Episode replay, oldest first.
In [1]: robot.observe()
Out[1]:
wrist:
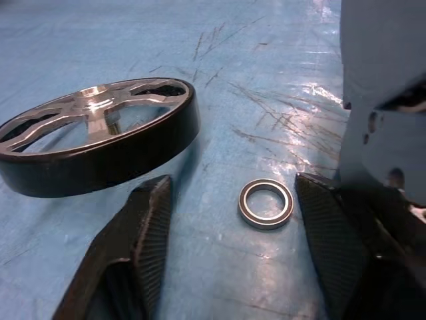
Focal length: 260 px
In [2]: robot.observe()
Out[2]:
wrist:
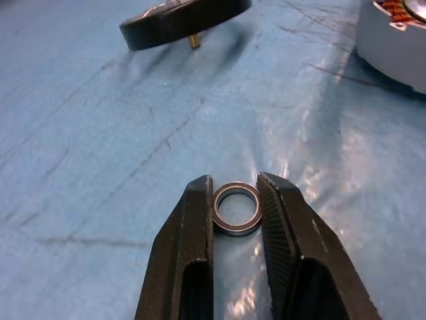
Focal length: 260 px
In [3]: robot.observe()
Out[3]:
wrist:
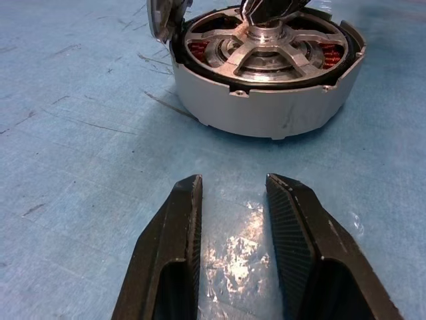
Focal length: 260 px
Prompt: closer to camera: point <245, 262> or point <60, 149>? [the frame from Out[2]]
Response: Point <245, 262>

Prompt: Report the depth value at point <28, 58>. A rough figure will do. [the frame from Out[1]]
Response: 0.23 meters

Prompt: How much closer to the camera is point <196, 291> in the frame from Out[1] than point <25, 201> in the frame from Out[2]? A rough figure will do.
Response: 0.04 meters

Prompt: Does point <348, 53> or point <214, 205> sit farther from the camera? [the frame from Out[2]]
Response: Point <348, 53>

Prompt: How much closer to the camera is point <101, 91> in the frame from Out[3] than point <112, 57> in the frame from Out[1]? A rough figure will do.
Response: 0.05 meters

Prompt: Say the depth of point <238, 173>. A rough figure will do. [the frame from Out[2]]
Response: 0.11 meters

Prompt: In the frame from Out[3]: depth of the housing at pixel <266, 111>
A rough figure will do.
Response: 0.10 meters

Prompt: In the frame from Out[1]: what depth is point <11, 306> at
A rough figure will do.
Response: 0.09 meters

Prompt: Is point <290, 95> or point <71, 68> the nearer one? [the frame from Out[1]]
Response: Point <290, 95>

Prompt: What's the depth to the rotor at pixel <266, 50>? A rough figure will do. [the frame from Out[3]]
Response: 0.12 meters

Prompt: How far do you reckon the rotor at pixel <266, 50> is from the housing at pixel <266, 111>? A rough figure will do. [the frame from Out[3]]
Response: 0.03 meters

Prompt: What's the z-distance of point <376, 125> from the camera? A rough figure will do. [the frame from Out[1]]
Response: 0.06 meters

